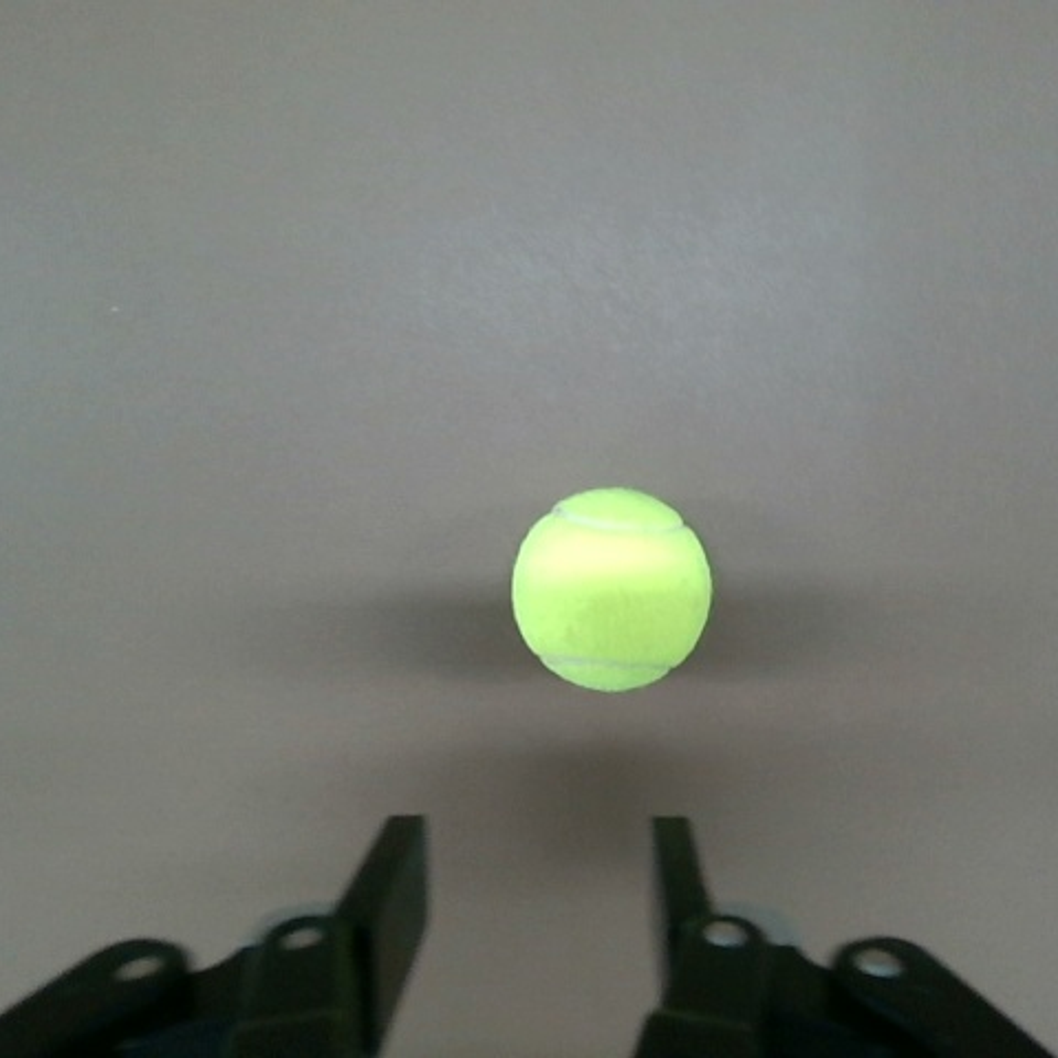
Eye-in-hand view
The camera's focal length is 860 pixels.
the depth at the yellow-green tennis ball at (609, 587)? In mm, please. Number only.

262

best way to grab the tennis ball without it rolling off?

Center the jaws around it, close gently

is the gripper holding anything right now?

No, the jaws are empty

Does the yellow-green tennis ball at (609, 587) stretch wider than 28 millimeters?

yes

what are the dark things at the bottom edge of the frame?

They're the two black fingers of the gripper.

